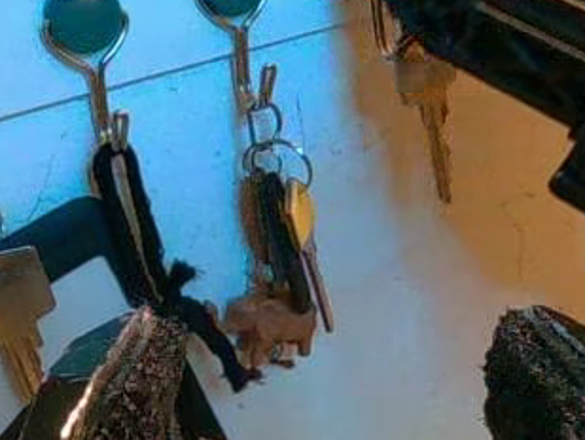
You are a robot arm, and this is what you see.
(1) What depth would a depth sensor at the camera report for the key @ <428, 118> in mm? No need to be exact. Tell me briefly.
Solution: Roughly 256 mm.
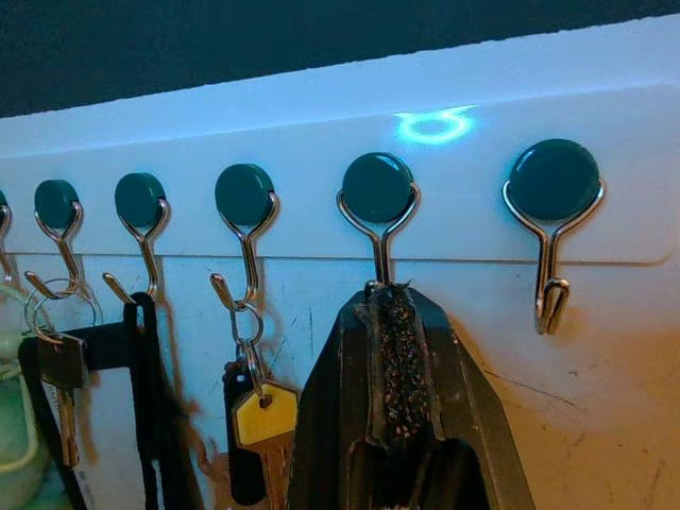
(2) What depth would a depth sensor at the camera report for the yellow-headed key @ <261, 415> in mm? No need to be exact. Tell me briefly.
Solution: Roughly 131 mm.
